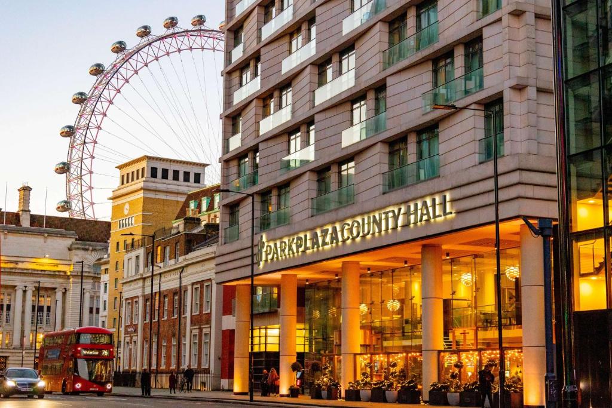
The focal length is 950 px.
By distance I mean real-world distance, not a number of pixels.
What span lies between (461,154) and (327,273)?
61.0 ft

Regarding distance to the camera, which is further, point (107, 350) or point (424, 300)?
point (107, 350)

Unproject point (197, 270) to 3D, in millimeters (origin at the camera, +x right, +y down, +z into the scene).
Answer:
(-8899, 5491, 78125)

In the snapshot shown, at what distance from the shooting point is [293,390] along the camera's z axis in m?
54.1

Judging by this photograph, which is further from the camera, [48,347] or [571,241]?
[48,347]

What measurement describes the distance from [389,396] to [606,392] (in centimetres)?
1601

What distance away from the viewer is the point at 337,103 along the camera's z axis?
169 ft

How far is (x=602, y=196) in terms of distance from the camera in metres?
32.9

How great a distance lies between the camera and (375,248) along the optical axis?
152 ft

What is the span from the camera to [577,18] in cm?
3519

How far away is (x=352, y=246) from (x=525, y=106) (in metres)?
13.6

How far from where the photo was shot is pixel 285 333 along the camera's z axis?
186 feet

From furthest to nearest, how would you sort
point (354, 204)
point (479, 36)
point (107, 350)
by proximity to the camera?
point (107, 350)
point (354, 204)
point (479, 36)

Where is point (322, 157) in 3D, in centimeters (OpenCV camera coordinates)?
(91, -257, 5250)

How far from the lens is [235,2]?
6656 centimetres

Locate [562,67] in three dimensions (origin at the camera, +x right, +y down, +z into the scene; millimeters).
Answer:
(9046, -4802, 33562)

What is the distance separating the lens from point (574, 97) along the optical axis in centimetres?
3481

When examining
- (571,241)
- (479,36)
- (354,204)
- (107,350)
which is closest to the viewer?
(571,241)

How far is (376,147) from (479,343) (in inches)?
424

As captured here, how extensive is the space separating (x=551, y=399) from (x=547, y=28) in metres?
18.3

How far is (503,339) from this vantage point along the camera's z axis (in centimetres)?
4406

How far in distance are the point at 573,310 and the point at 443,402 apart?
404 inches
